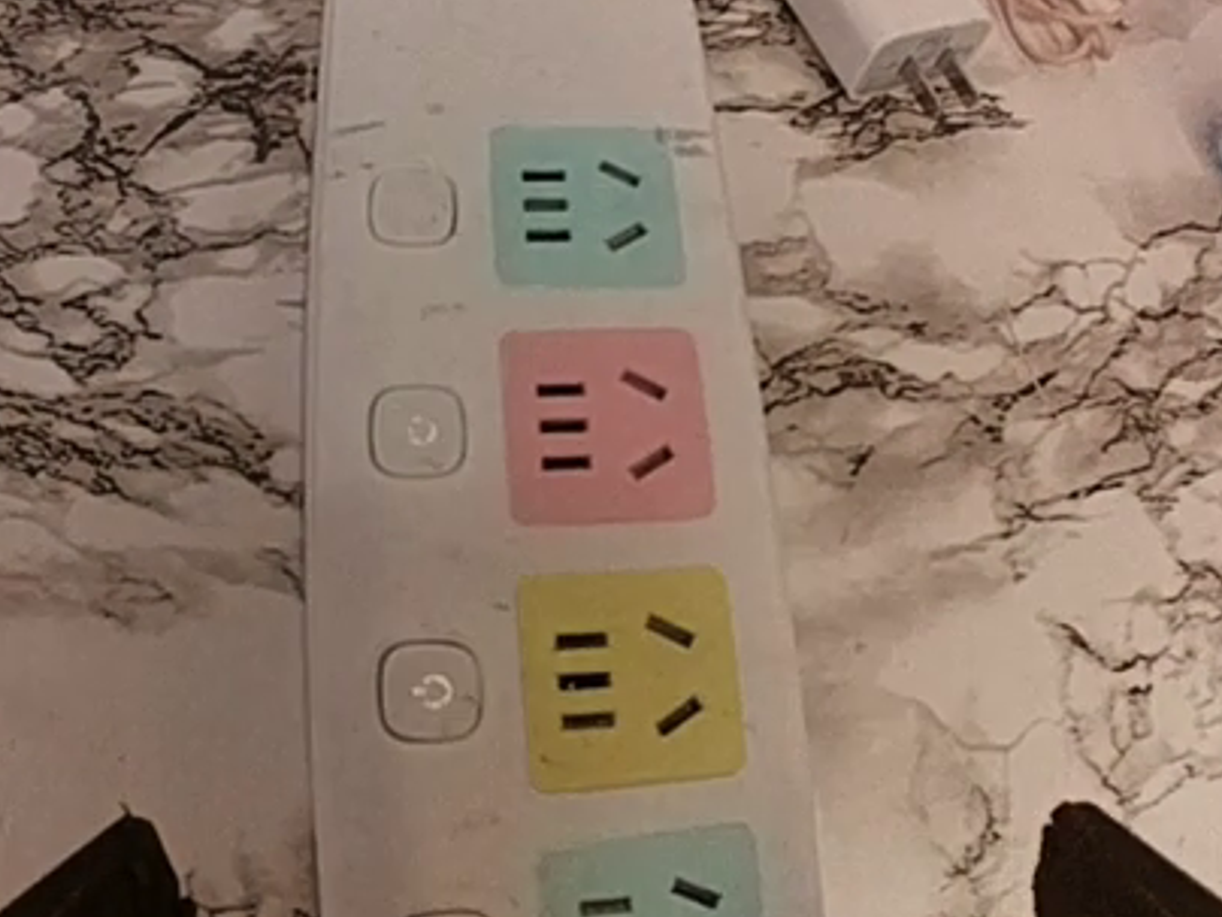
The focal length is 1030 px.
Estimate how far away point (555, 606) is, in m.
0.156
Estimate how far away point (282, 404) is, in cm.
19.2
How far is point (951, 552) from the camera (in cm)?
20.3
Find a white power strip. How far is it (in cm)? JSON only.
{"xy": [567, 864], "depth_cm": 14.0}
